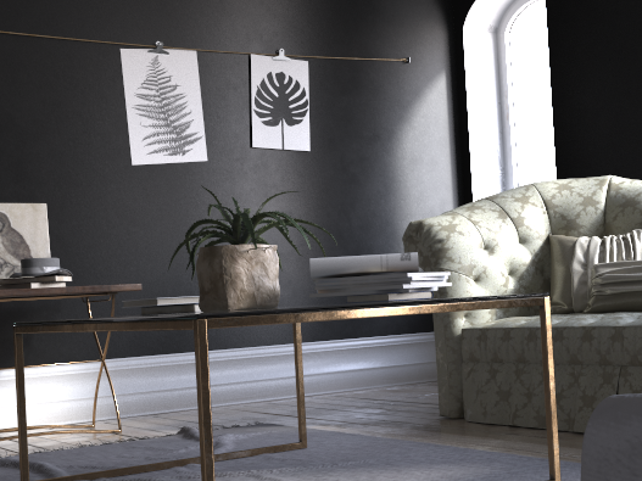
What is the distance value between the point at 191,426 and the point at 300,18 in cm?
280

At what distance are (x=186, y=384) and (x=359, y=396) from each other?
3.31 feet

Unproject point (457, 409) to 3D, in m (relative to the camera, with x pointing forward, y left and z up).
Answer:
(4.90, -0.62, -0.78)

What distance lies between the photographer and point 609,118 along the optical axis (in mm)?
6254

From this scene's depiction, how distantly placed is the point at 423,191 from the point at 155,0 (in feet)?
7.02

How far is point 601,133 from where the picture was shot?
632cm

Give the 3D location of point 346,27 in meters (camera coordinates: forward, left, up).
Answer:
(7.02, -0.17, 1.38)

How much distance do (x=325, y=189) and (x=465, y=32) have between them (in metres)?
1.58

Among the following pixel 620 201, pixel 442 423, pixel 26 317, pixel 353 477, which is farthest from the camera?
pixel 26 317

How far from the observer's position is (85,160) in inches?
239

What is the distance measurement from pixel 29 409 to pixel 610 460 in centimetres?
541

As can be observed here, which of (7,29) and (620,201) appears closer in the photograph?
(620,201)

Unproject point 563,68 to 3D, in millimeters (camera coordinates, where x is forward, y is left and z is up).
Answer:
(6578, -1492, 1059)

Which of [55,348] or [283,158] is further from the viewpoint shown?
[283,158]

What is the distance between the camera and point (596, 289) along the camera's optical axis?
4684 mm

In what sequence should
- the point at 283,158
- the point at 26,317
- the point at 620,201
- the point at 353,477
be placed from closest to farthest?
the point at 353,477 → the point at 620,201 → the point at 26,317 → the point at 283,158

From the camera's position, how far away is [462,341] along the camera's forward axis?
4.86 meters

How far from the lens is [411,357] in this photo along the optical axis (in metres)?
7.07

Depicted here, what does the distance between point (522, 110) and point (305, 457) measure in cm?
409

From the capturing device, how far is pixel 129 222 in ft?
20.2

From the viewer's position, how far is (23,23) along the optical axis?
5950mm

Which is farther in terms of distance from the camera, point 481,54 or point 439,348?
point 481,54

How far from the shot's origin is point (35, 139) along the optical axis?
5935 mm
